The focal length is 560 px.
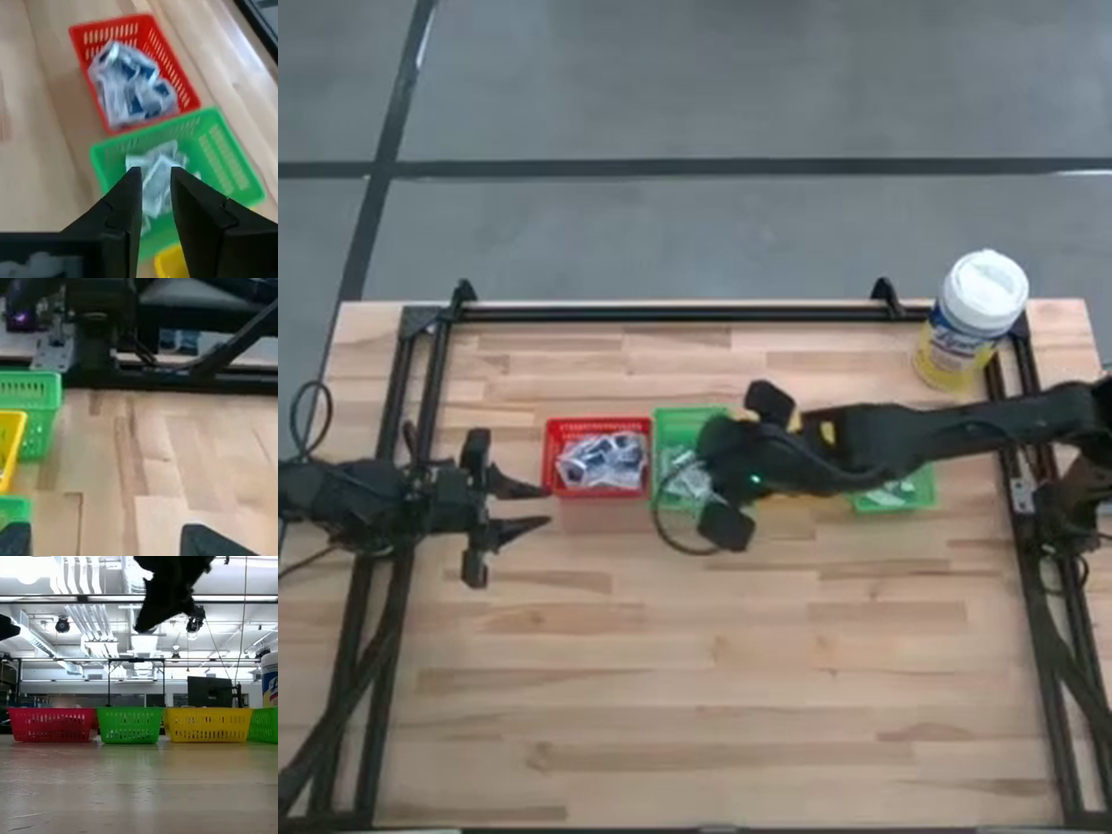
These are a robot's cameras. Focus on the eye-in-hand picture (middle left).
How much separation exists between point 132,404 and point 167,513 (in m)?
0.280

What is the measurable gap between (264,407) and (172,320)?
0.389 meters

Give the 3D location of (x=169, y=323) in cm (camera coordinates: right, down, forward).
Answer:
(5.4, -17.8, 111.7)

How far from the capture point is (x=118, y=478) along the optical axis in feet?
1.830

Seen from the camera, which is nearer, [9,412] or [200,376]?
[9,412]

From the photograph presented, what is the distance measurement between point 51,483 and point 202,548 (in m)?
0.451

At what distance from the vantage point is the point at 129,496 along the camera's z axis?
0.525m

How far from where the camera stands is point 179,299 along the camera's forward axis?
3.675ft

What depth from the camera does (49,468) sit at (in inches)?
22.25

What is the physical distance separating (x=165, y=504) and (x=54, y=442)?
16.9cm

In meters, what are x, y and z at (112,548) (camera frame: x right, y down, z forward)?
(-0.022, 0.104, 0.445)

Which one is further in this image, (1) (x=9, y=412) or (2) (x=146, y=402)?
(2) (x=146, y=402)

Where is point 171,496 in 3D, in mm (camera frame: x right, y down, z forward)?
(28, 74, 532)

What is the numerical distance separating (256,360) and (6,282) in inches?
25.48

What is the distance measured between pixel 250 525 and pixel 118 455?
0.166 meters

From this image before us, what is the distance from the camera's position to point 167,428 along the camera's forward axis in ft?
2.268

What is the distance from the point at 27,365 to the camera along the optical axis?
2.794 ft

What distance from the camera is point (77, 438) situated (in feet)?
2.107

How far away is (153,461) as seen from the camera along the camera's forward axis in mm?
599

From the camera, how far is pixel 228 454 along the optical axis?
634mm

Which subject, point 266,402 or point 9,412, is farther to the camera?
point 266,402
